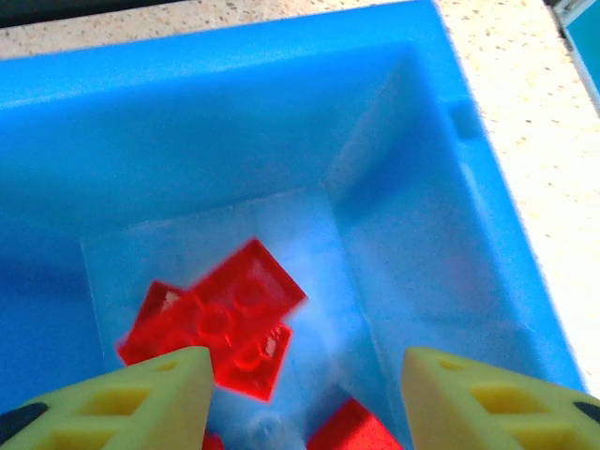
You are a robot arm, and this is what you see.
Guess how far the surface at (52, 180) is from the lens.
It's 110 millimeters away.
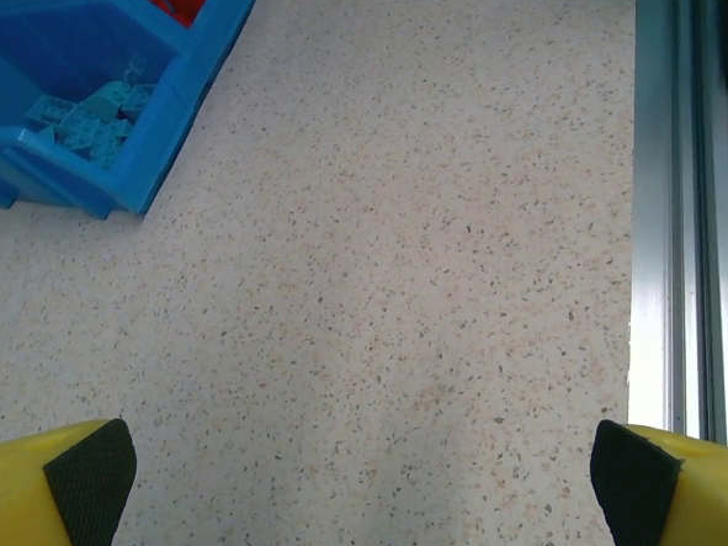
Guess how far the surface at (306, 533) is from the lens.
It's 265 millimeters away.
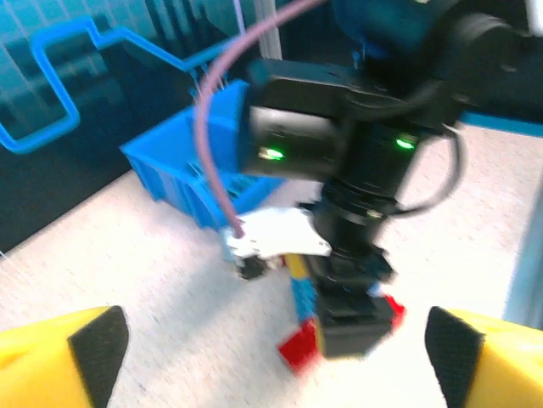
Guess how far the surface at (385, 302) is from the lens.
It's 260 millimeters away.
